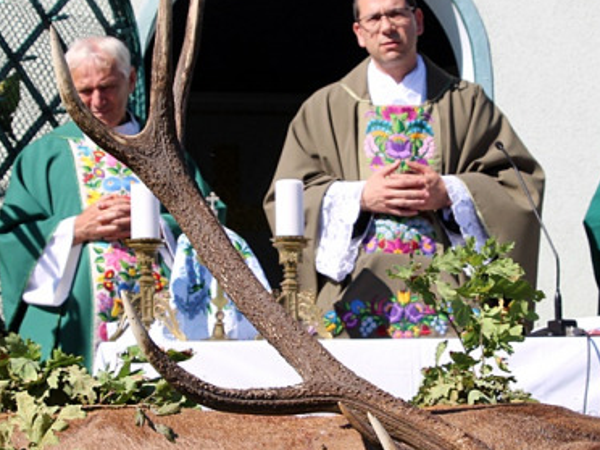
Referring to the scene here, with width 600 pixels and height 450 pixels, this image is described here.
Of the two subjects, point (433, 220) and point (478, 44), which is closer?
point (433, 220)

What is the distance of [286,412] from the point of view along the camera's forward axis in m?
3.71

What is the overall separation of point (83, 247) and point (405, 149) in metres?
1.23

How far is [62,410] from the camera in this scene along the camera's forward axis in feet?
13.5

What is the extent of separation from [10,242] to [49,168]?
1.08ft

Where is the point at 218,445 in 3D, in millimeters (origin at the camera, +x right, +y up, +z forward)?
(-181, -492, 4034)

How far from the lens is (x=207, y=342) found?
5.13 m

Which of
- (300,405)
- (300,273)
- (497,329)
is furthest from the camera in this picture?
(300,273)

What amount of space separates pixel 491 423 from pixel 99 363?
5.35ft

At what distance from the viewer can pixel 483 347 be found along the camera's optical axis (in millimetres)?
4609

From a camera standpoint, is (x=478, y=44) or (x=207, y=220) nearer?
(x=207, y=220)

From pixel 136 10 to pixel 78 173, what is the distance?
169 centimetres

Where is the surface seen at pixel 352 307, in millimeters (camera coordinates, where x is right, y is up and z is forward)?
(179, -280, 6165)

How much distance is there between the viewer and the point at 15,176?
6752 millimetres

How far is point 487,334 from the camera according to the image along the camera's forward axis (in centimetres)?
454

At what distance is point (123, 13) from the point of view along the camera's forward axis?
7.90 metres

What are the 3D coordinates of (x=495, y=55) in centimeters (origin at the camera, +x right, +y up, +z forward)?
(89, 77, 823)

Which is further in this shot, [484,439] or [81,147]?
[81,147]

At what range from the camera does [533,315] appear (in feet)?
15.7

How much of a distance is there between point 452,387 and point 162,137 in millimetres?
993

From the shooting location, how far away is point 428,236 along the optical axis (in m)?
6.16

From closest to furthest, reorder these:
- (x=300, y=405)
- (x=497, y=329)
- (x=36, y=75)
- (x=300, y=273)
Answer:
(x=300, y=405)
(x=497, y=329)
(x=300, y=273)
(x=36, y=75)

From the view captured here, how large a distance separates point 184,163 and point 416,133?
2.64 metres
